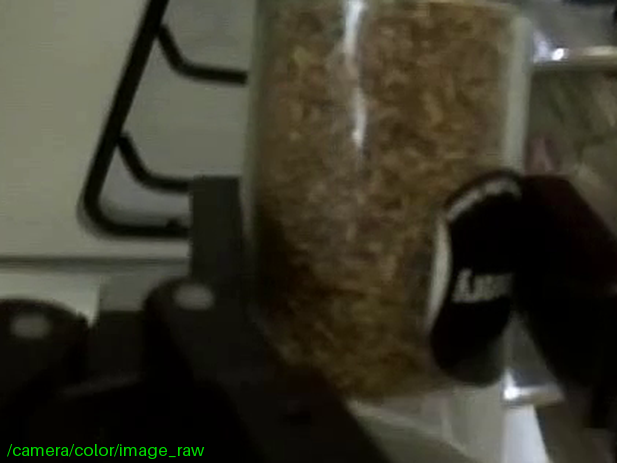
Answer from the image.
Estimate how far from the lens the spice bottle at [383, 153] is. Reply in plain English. 15.0 cm from the camera.
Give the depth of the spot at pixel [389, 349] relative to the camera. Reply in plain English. About 15.4 cm.
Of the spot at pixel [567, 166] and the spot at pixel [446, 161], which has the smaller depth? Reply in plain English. Pretty sure it's the spot at pixel [446, 161].
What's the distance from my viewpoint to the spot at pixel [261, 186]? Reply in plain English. The spot at pixel [261, 186] sits about 16.0 cm away.
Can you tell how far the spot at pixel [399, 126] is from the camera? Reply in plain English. Looks like 14.9 cm.
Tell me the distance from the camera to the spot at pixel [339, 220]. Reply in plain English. Approximately 15.2 cm.
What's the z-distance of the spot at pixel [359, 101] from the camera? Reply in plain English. Close to 14.9 cm.
